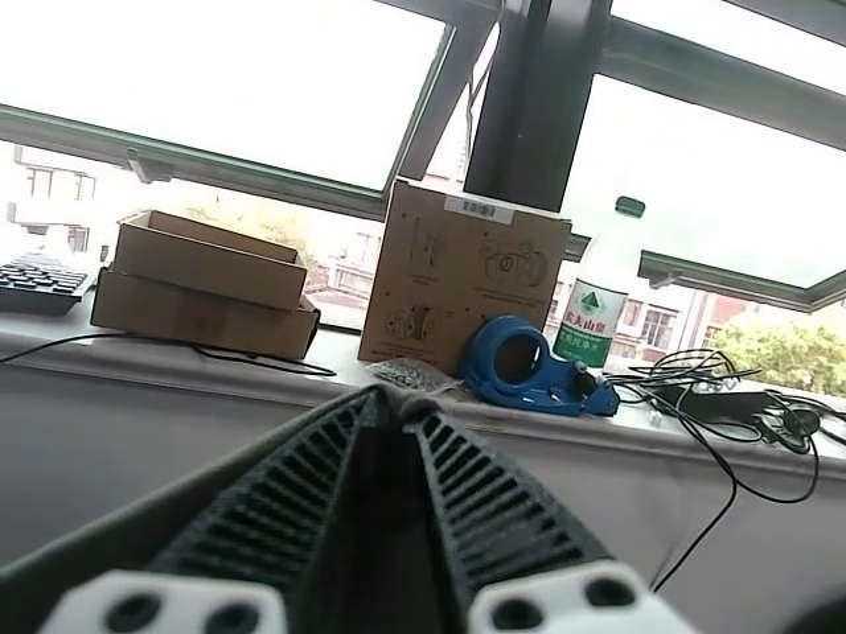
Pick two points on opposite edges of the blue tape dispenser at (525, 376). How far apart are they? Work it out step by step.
Real size ~ 13.7 cm
Edge pixels: (473, 336), (574, 415)
Size in the image = sqrt((574 - 473)**2 + (415 - 336)**2) = 128 px
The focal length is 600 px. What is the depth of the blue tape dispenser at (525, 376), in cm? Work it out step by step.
Distance from the camera = focal length * real size / size in the image = 600 * 13.7 / 128 = 64.2 cm
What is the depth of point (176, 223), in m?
0.625
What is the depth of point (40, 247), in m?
0.678
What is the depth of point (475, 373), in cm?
65.1
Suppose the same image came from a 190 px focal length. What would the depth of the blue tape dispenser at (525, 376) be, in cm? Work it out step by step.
Distance from the camera = focal length * real size / size in the image = 190 * 13.7 / 128 = 20.3 cm
